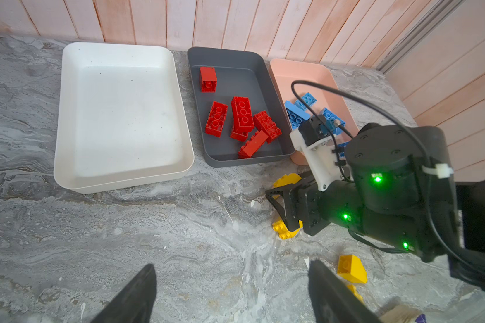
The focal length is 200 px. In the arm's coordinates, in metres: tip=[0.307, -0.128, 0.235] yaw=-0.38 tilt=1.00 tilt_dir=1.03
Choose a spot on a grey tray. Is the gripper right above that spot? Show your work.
Grey tray: at (230, 80)
Where the gripper would land: (192, 279)
Gap right in the picture ≈ 0.053 m
Gap up in the picture ≈ 0.393 m
Picture right, in the arm's axes = (cos(yaw), sin(yaw)) = (cos(-0.38), sin(-0.38)) = (0.929, -0.371)
Picture up, in the arm's axes = (-sin(yaw), cos(yaw)) = (0.371, 0.929)
Move = gap right × picture right + gap up × picture up = 0.053 × (0.929, -0.371) + 0.393 × (0.371, 0.929) = (0.195, 0.345) m
New position = tip + move = (0.307, -0.128) + (0.195, 0.345) = (0.502, 0.217) m
Length of the move = √(0.195² + 0.345²) = 0.396 m
Lined up (within 0.02 m)? 0.396 ≥ 0.02, so no
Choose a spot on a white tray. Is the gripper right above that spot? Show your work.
White tray: at (122, 52)
Where the gripper would land: (192, 279)
Gap right in the picture ≈ -0.177 m
Gap up in the picture ≈ 0.368 m
Picture right, in the arm's axes = (cos(yaw), sin(yaw)) = (cos(-0.38), sin(-0.38)) = (0.929, -0.371)
Picture up, in the arm's axes = (-sin(yaw), cos(yaw)) = (0.371, 0.929)
Move = gap right × picture right + gap up × picture up = -0.177 × (0.929, -0.371) + 0.368 × (0.371, 0.929) = (-0.028, 0.408) m
New position = tip + move = (0.307, -0.128) + (-0.028, 0.408) = (0.279, 0.280) m
Length of the move = √((-0.028)² + 0.408²) = 0.409 m
Lined up (within 0.02 m)? 0.409 ≥ 0.02, so no
